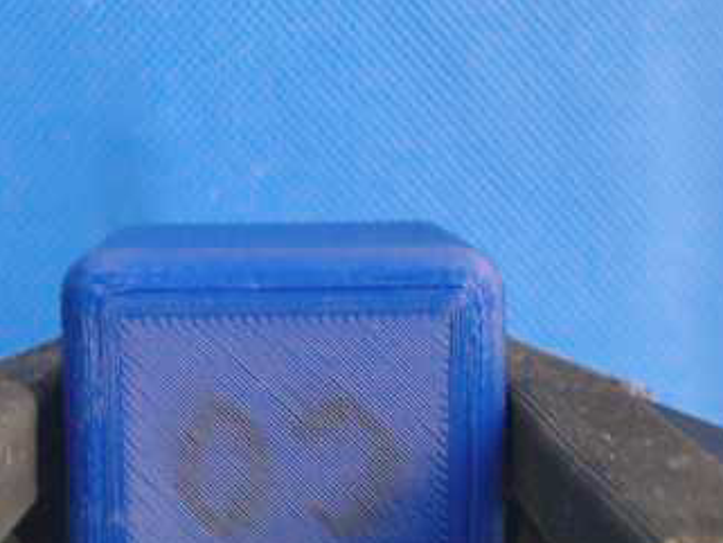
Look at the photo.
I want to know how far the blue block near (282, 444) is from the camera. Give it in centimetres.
12.4 cm.
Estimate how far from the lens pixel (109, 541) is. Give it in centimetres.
12.3 cm.
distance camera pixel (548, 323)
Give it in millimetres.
226 mm.
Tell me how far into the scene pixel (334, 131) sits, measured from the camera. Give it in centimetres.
21.9 cm.
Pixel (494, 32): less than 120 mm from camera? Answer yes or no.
No.
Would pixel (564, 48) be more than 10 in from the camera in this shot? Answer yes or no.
No.
